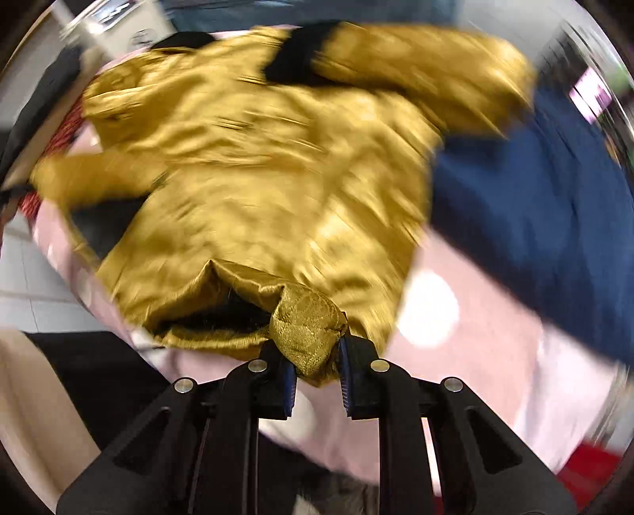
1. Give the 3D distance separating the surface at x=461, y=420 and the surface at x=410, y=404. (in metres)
0.017 metres or so.
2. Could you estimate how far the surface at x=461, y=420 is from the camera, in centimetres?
I'd estimate 4.9 centimetres.
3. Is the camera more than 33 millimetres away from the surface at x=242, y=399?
yes
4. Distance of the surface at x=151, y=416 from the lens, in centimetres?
4.8 centimetres or so.
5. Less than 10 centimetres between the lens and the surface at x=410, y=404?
yes
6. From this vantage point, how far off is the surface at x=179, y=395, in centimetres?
That's 5.9 centimetres.
